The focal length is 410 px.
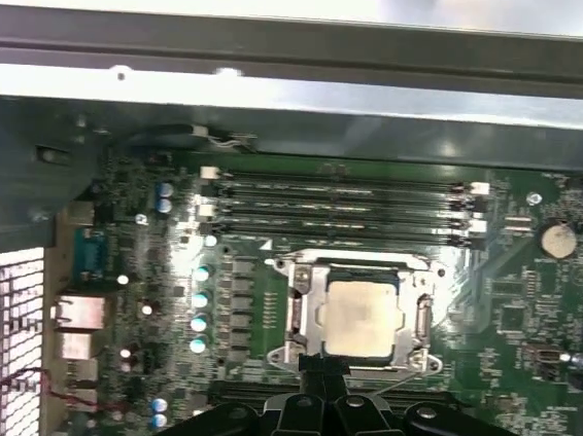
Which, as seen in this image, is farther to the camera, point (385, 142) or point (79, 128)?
point (385, 142)

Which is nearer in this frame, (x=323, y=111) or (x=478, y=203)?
(x=323, y=111)

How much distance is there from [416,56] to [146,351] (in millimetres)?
220

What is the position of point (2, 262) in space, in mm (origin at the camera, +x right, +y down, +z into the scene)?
(-126, 19, 177)

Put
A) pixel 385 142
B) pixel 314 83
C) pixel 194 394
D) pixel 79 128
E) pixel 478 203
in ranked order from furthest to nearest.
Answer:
1. pixel 194 394
2. pixel 478 203
3. pixel 385 142
4. pixel 79 128
5. pixel 314 83

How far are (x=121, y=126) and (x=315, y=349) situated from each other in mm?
157

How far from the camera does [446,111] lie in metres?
0.09

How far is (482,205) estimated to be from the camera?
0.734 ft

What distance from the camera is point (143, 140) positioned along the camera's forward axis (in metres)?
0.22

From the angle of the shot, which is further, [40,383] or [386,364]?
[386,364]

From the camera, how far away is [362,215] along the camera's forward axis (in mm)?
239

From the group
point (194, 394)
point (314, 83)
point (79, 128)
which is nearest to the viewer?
point (314, 83)

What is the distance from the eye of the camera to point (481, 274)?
0.24 meters

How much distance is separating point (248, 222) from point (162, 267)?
0.06 m

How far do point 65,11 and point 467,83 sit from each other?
89 mm

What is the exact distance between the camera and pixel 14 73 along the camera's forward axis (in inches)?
3.49

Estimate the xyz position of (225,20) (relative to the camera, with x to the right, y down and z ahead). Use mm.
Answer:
(-14, -43, 87)

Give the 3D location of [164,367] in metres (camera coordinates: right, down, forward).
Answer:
(-0.076, 0.090, 0.245)

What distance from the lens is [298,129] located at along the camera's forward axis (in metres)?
0.19

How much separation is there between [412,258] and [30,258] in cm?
20.1

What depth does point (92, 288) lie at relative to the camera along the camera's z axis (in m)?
0.23

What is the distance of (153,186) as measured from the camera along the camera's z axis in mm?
241

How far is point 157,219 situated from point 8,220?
0.09m
